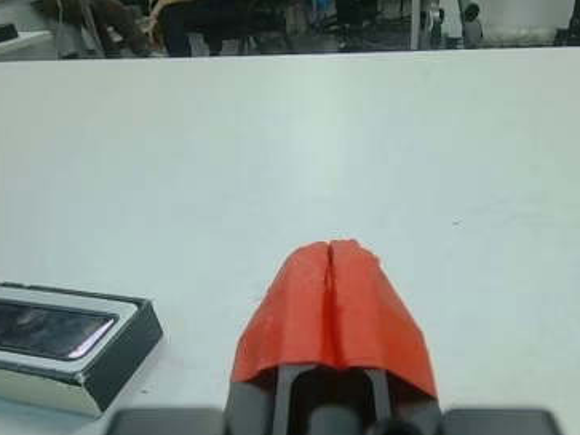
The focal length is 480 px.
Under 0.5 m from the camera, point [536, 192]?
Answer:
yep
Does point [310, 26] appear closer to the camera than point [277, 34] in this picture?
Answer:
nope
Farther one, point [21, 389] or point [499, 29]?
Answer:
In terms of distance to the camera, between point [21, 389] and point [499, 29] the larger belongs to point [499, 29].
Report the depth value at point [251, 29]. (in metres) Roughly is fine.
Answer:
The z-distance from the camera to point [251, 29] is 2.5 m.
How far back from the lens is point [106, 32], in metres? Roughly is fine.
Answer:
In this image, the depth of point [106, 32] is roughly 3.0 m.
